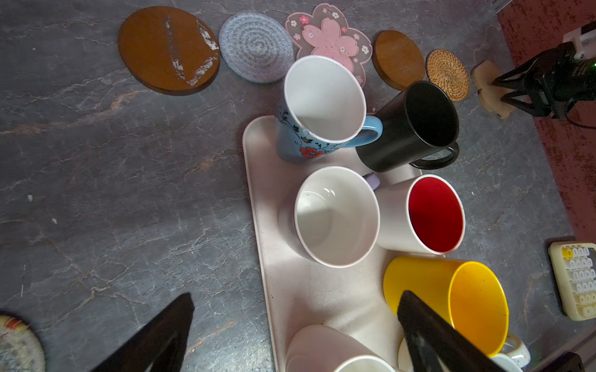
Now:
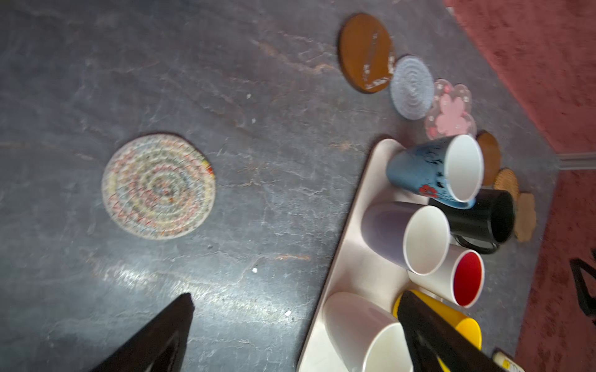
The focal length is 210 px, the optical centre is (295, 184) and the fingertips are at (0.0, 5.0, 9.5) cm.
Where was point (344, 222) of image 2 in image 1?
[256, 247]
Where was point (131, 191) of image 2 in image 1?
out of view
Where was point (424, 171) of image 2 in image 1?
[289, 134]
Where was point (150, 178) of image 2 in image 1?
out of view
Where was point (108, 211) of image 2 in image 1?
out of view
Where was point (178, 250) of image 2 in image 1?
out of view
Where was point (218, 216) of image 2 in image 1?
[66, 366]
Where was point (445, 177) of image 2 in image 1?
[302, 127]
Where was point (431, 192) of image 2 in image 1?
[312, 151]
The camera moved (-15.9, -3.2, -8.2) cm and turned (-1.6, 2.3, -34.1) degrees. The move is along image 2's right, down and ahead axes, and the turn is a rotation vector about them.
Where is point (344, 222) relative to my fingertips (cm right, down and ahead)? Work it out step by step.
Match in image 1: (256, 247)
Lens distortion: small
Corrected for the turn = (256, 247) rotated by (1.6, -2.3, 34.1) degrees = (221, 206)
Disparity in x = 221 - 344 = -123 px
Pixels from centre = 221 - 295 = -74 px
Depth = (focal length × move right - pixels from centre × move ahead) / disparity = (210 × (-15.9) - (-74) × (-8.2)) / (-123) = (-3339 - 606.8) / (-123) = -3945.8 / (-123) = 32.1 cm
Right of the camera ≈ 7.5 cm
Down from the camera ≈ 5.4 cm
From the fingertips = (right, down, depth) - fingertips = (7.5, 5.4, 32.1) - (0.0, 5.0, 9.5) = (7.5, 0.4, 22.6) cm
Is that point where the fingertips would close? no
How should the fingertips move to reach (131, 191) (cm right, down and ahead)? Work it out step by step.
Match in image 1: out of view, so can't triangulate
Depth by eye ≈ 21.6 cm
Right of the camera = (x - centre x) × depth / focal length = (131 - 295) × 21.6 / 210 = -16.9 cm
Down from the camera = (y - centre y) × depth / focal length = (191 - 184) × 21.6 / 210 = 0.7 cm
From the fingertips = (right, down, depth) - fingertips = (-16.9, 0.7, 21.6) - (0.0, 5.0, 9.5) = (-16.9, -4.3, 12.1) cm
Is that point where the fingertips would close? no
